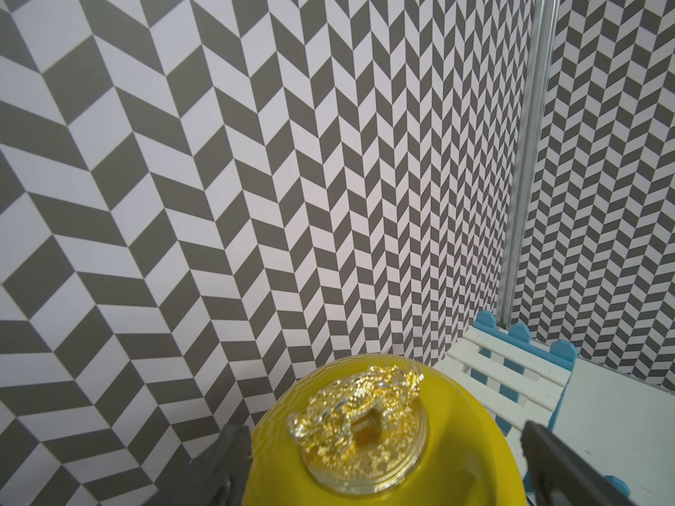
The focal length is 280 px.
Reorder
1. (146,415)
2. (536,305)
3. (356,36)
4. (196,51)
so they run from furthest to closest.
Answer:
(536,305) > (356,36) > (146,415) > (196,51)

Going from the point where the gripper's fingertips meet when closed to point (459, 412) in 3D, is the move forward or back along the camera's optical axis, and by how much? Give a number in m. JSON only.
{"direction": "forward", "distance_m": 0.020}

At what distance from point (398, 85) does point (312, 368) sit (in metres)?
0.299

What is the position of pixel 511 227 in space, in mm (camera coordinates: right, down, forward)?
(413, -57, 630)

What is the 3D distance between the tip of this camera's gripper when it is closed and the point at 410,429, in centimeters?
1.6

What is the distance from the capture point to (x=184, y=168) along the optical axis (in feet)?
0.629

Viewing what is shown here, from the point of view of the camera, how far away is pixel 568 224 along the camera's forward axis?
1.830 ft

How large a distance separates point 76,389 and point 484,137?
1.813 feet

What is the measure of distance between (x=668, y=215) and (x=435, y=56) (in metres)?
0.504

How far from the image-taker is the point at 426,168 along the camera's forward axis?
0.371 meters

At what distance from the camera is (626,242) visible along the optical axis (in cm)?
49.2

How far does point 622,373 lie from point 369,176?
73.3cm

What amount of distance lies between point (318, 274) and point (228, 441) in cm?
20.6

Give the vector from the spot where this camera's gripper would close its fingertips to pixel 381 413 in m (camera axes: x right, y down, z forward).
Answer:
(0.004, -0.002, 0.007)

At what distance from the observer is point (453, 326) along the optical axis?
0.546 m

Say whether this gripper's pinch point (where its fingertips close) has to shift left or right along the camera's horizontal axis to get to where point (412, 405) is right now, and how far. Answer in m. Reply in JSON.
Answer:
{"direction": "right", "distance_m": 0.017}

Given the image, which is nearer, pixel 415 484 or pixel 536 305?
pixel 415 484

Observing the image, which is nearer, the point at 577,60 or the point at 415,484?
the point at 415,484

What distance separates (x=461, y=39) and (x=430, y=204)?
7.75 inches

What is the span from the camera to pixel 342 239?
0.972 feet

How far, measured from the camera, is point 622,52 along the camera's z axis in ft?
1.419

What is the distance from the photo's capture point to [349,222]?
29.8cm

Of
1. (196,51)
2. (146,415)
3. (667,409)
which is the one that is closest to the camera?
(196,51)

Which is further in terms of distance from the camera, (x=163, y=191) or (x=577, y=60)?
(x=577, y=60)

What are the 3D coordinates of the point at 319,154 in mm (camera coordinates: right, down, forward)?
(-13, -79, 256)

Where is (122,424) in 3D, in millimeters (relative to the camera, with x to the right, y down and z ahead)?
(-139, 107, 198)

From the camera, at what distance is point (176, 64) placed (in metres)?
0.179
